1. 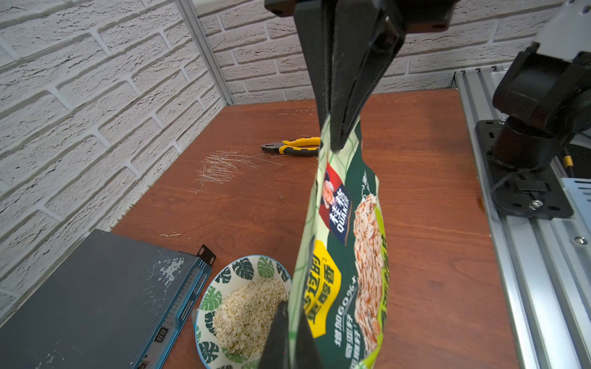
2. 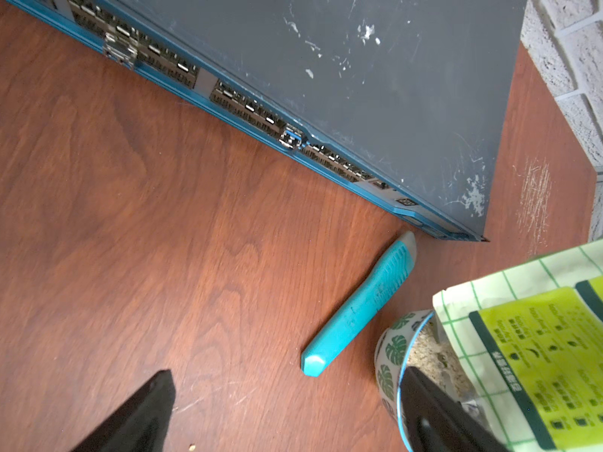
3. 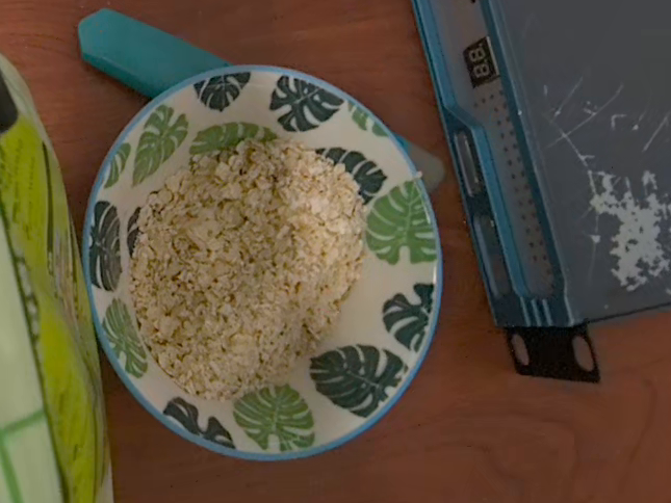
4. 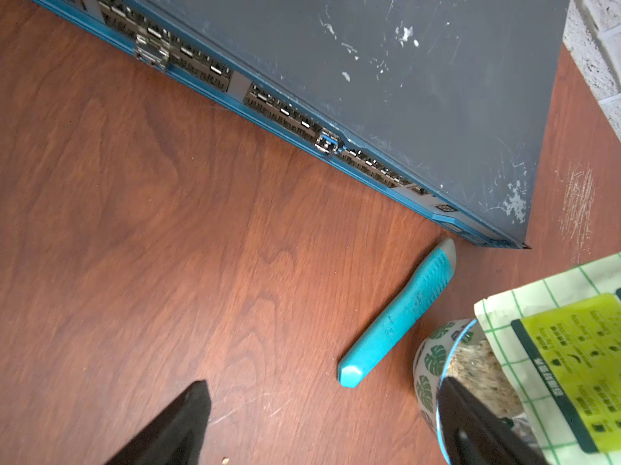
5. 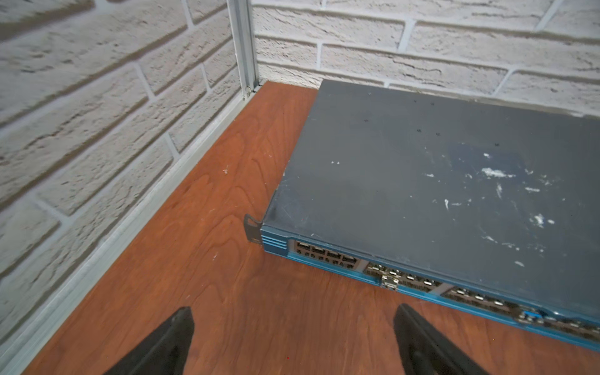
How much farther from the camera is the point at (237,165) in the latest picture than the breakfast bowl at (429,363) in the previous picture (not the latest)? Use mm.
99 mm
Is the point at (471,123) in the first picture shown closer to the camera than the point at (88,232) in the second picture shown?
No
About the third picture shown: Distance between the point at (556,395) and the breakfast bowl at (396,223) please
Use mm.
About 115 mm
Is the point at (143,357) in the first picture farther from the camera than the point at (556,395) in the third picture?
No
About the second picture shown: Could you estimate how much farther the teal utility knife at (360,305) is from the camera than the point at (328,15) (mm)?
About 57 mm
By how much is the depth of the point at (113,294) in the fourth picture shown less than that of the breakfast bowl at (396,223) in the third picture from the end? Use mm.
136 mm
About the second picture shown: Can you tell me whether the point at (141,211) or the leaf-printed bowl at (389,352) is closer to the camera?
The point at (141,211)
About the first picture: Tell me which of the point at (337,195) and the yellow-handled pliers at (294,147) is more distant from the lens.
The yellow-handled pliers at (294,147)
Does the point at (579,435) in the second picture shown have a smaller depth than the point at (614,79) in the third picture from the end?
Yes
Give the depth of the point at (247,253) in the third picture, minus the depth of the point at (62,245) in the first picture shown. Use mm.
-152 mm
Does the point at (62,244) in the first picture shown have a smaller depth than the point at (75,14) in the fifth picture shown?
No
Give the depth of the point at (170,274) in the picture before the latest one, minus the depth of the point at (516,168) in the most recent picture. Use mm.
-78 mm
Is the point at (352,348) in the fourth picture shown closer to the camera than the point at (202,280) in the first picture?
Yes
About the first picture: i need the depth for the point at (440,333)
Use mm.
About 227 mm
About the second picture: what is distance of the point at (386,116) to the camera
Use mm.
About 189 mm
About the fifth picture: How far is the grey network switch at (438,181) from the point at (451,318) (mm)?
About 122 mm
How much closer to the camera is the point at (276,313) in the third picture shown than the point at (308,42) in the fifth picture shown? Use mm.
129 mm
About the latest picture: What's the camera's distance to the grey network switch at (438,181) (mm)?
About 223 mm
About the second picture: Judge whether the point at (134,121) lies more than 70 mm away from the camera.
Yes
